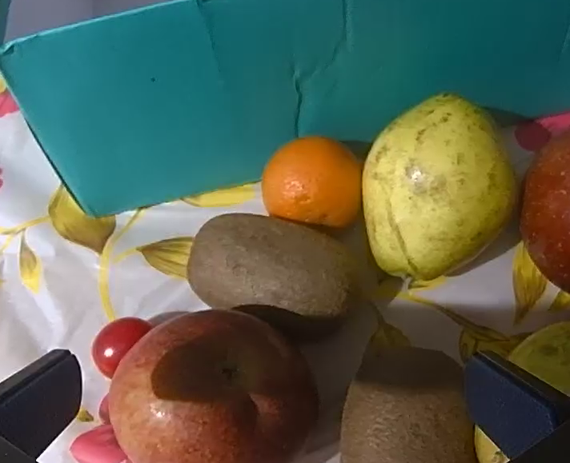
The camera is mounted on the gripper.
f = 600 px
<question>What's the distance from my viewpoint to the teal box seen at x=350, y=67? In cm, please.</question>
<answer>Around 22.5 centimetres.</answer>
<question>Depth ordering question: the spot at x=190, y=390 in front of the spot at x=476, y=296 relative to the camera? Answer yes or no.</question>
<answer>yes</answer>
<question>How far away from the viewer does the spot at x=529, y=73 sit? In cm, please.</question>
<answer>Roughly 25.0 centimetres from the viewpoint.</answer>
